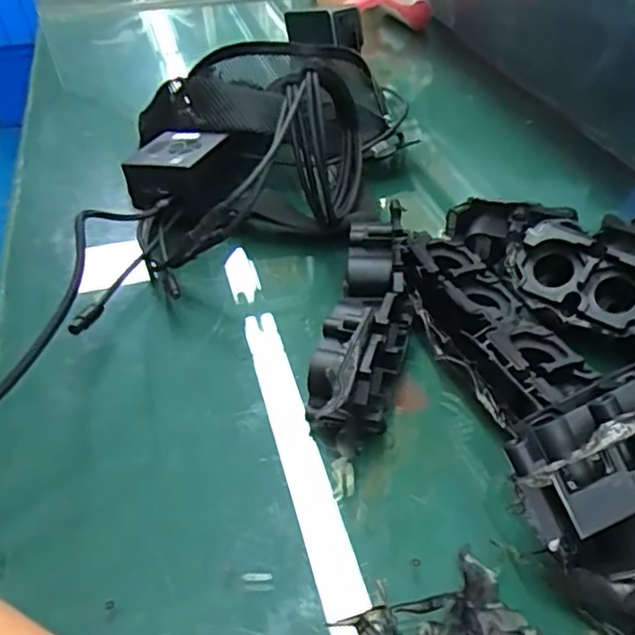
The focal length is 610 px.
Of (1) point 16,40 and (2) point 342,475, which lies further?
(1) point 16,40

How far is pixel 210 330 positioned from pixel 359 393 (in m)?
0.163

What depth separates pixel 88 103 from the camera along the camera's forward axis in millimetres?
1159

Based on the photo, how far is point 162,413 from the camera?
0.409m

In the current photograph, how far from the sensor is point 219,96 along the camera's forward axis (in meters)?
0.584

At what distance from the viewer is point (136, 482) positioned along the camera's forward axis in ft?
1.215

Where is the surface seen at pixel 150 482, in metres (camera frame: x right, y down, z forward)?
(-0.099, 0.099, 0.370)

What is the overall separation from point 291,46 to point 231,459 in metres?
0.548

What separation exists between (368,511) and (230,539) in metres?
0.102

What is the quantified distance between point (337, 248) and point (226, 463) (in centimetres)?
24.0

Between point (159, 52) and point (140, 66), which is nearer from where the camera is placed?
point (140, 66)

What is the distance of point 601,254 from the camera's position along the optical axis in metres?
0.415

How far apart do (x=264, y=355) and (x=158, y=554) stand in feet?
4.161

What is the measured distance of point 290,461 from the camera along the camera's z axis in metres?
1.705

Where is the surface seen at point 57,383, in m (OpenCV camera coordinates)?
(-0.174, 0.045, 0.424)

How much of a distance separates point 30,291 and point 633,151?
620mm

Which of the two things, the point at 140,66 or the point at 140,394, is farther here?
the point at 140,66

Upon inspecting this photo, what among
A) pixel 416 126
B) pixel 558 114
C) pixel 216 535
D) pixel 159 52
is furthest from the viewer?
pixel 159 52

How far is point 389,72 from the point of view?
114.7 centimetres

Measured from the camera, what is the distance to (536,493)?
271 millimetres

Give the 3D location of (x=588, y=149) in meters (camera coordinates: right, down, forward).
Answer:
(0.353, -0.219, 0.777)

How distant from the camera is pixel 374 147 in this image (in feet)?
2.083

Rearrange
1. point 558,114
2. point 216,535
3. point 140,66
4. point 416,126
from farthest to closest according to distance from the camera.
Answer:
point 416,126
point 140,66
point 558,114
point 216,535
